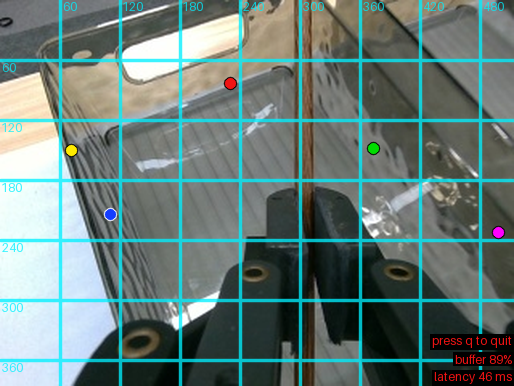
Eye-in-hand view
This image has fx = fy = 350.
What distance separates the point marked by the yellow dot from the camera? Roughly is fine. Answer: 16 cm
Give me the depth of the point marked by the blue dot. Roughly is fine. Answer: 18 cm
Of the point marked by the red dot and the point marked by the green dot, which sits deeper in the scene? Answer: the point marked by the red dot
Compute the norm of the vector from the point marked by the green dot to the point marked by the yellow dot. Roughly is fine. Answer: 16 cm
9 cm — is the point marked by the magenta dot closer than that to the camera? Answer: no
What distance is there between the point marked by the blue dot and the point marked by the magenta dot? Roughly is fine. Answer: 18 cm
